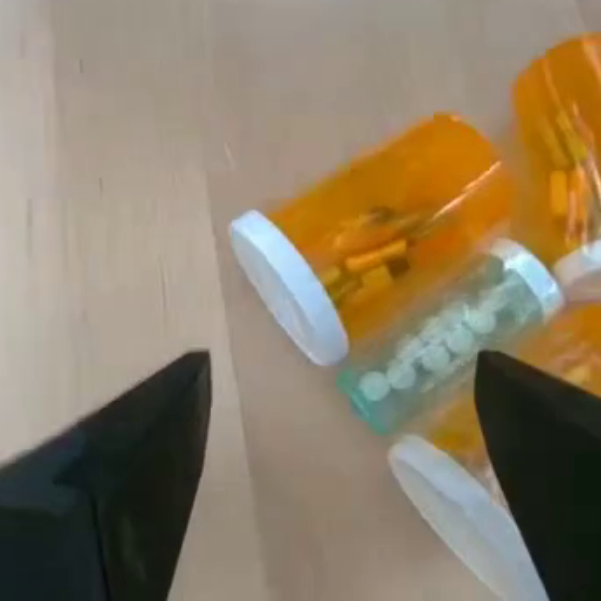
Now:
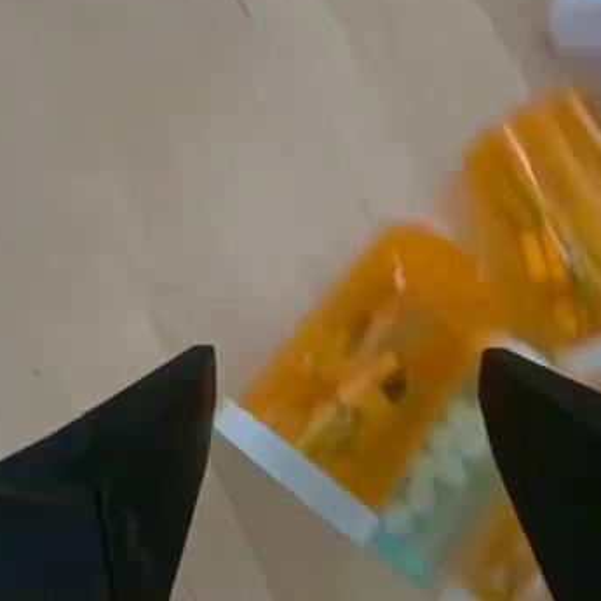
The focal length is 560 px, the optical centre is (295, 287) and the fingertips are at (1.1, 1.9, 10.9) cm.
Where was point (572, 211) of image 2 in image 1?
[595, 133]
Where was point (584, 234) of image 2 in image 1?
[600, 153]
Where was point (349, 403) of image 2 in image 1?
[354, 270]
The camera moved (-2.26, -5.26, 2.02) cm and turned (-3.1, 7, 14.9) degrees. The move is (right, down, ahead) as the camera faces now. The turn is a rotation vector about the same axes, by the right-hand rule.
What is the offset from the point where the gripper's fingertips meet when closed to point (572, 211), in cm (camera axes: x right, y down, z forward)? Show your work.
Match in image 1: (595, 133)
Lens distortion: small
Without the rotation = (595, 133) rotated by (3.1, -7, -14.9) degrees = (467, 47)
Parallax in y = 47 − 211 = -164 px
Pixels from centre = 47 − 287 = -240 px
Depth = (focal length × move down − pixels from centre × move ahead) ÷ parallax = (560 × (-5.26) − (-240) × 2.02) ÷ (-164) = (-2945.6 − (-484.8)) ÷ (-164) = -2460.8 ÷ (-164) = 15.0 cm
Right of the camera = (x − centre x) × depth ÷ focal length = (572 − 295) × 15.0 ÷ 560 = 7.4 cm
Down from the camera = (y − centre y) × depth ÷ focal length = (211 − 287) × 15.0 ÷ 560 = -2.0 cm
From the fingertips = (right, down, depth) − fingertips = (7.4, -2.0, 15.0) − (1.1, 1.9, 10.9) = (6.3, -3.9, 4.1) cm
Is that point where the fingertips would close? no
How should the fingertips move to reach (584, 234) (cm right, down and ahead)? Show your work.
Match in image 1: (600, 153)
Lens distortion: small
Without the rotation = (600, 153) rotated by (3.1, -7, -14.9) degrees = (476, 66)
Parallax in y = 66 − 234 = -168 px
Pixels from centre = 66 − 287 = -221 px
Depth = (focal length × move down − pixels from centre × move ahead) ÷ parallax = (560 × (-5.26) − (-221) × 2.02) ÷ (-168) = (-2945.6 − (-446.42)) ÷ (-168) = -2499.18 ÷ (-168) = 14.9 cm
Right of the camera = (x − centre x) × depth ÷ focal length = (584 − 295) × 14.9 ÷ 560 = 7.7 cm
Down from the camera = (y − centre y) × depth ÷ focal length = (234 − 287) × 14.9 ÷ 560 = -1.4 cm
From the fingertips = (right, down, depth) − fingertips = (7.7, -1.4, 14.9) − (1.1, 1.9, 10.9) = (6.6, -3.3, 4.0) cm
Is that point where the fingertips would close? no
